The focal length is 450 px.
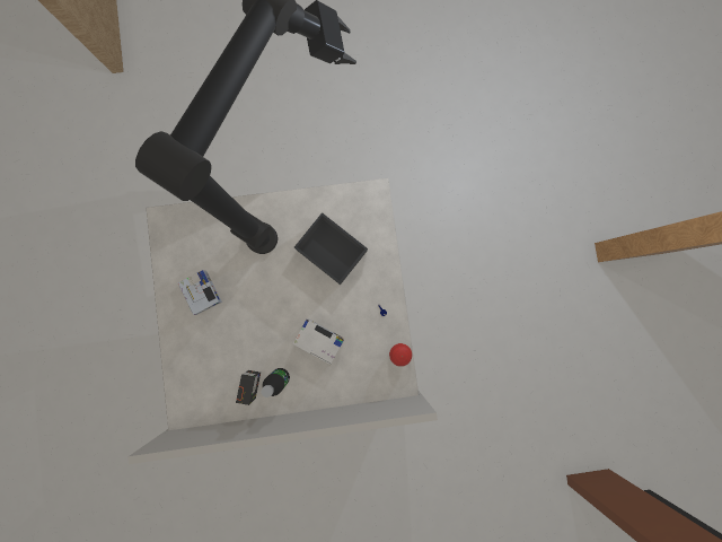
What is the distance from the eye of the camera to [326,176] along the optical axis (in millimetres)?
2096

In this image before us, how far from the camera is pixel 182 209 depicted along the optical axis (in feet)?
4.77

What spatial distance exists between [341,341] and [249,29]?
868mm

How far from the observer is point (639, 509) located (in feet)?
5.43

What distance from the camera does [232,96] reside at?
78.8cm

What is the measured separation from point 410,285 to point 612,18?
163.2 centimetres

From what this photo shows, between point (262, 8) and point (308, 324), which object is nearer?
point (262, 8)

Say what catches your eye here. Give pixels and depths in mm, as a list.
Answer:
- bin (331, 248): 1454 mm
- box (200, 291): 1402 mm

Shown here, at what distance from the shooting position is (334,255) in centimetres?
145.2

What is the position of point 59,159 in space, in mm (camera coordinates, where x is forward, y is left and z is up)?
(2067, 1382, 509)

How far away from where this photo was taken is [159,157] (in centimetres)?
67.1

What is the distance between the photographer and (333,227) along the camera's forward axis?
4.766 feet

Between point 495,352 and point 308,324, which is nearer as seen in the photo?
point 308,324

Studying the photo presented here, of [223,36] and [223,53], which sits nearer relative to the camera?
[223,53]

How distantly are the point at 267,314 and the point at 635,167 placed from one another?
1.85 m

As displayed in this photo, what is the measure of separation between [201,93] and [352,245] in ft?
2.54

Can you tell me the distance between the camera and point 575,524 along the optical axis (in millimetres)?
2011

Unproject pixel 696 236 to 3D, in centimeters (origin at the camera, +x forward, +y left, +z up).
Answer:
(149.7, -111.3, 11.4)
